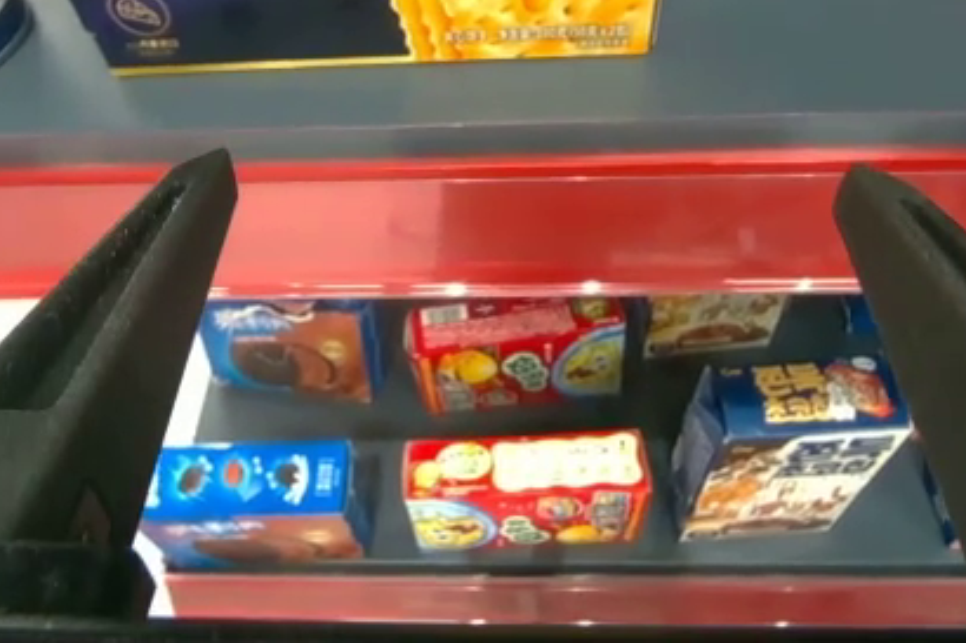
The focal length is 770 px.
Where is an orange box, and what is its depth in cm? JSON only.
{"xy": [503, 491], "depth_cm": 45.7}
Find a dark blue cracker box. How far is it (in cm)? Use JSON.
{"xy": [255, 502], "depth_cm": 45.4}
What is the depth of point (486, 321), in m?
0.51
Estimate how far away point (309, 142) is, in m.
0.21
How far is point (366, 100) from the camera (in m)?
0.22
